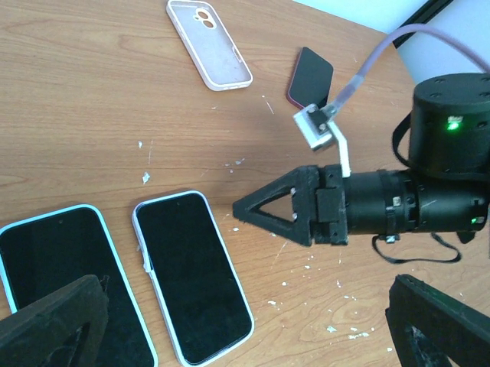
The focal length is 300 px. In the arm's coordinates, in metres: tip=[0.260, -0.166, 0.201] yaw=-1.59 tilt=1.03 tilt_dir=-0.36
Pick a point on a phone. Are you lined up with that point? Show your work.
Phone: at (187, 264)
Going straight down, the gripper lands at: (136, 326)
Gap right in the image ~ 0.037 m
Gap up in the image ~ 0.054 m
Image right, in the arm's axes = (cos(yaw), sin(yaw)) = (cos(-1.59), sin(-1.59)) = (-0.019, -1.000)
Image up, in the arm's axes = (-sin(yaw), cos(yaw)) = (1.000, -0.019)
Move = gap right * image right + gap up * image up = 0.037 * (-0.019, -1.000) + 0.054 * (1.000, -0.019) = (0.053, -0.038) m
Target = tip + move = (0.260, -0.166) + (0.053, -0.038) = (0.313, -0.204) m
Distance to move = sqrt(0.053**2 + (-0.038)**2) = 0.065 m
Lined up (within 0.02 m)? 0.065 >= 0.02, so no
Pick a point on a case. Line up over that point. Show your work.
Case: at (218, 60)
Going straight down, the gripper lands at: (136, 326)
Gap right in the image ~ 0.054 m
Gap up in the image ~ 0.338 m
Image right, in the arm's axes = (cos(yaw), sin(yaw)) = (cos(-1.59), sin(-1.59)) = (-0.019, -1.000)
Image up, in the arm's axes = (-sin(yaw), cos(yaw)) = (1.000, -0.019)
Move = gap right * image right + gap up * image up = 0.054 * (-0.019, -1.000) + 0.338 * (1.000, -0.019) = (0.337, -0.060) m
Target = tip + move = (0.260, -0.166) + (0.337, -0.060) = (0.597, -0.226) m
Distance to move = sqrt(0.337**2 + (-0.060)**2) = 0.342 m
Lined up to begin with (within 0.02 m)? 0.342 >= 0.02, so no
